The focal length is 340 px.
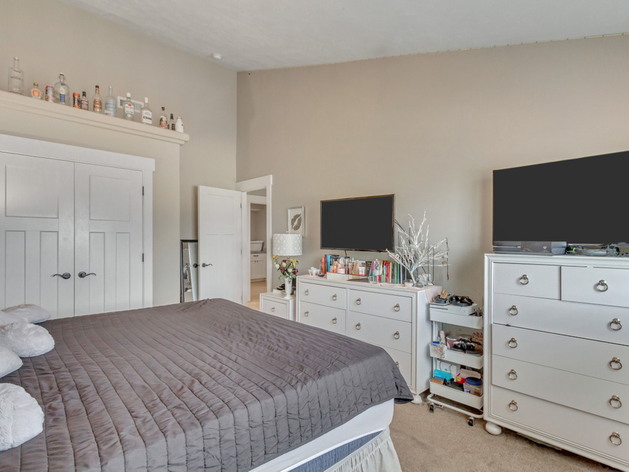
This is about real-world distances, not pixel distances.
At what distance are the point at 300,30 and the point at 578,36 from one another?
86.7 inches

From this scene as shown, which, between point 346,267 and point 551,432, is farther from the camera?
point 346,267

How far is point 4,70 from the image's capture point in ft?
10.6

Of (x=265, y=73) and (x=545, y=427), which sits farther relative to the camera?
(x=265, y=73)

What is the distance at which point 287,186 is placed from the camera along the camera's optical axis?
14.1ft

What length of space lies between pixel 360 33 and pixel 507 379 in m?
2.93

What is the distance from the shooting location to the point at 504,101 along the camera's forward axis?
8.55 ft

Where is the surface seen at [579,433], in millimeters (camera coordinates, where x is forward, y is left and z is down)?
(1845, -1481, 1102)

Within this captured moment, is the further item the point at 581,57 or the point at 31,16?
the point at 31,16

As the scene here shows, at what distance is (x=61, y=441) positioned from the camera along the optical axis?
3.08ft

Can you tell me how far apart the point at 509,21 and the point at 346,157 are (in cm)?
182

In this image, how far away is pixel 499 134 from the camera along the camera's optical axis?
2623 millimetres

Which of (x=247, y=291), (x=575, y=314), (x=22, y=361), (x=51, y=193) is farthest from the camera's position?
(x=247, y=291)

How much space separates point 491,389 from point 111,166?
12.5ft

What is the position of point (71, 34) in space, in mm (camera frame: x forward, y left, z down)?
(3588, 2461, -2049)

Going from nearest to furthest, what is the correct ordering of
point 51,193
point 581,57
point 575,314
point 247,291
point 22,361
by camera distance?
point 22,361 → point 575,314 → point 581,57 → point 51,193 → point 247,291

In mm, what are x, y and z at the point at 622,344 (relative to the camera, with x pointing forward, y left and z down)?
(1732, -1624, 571)

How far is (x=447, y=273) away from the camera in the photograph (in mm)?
2889

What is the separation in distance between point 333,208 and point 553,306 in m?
2.13

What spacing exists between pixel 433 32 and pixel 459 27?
0.21m

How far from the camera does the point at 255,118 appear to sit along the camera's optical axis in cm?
473

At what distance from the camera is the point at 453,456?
77.7 inches

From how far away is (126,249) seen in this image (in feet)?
11.7
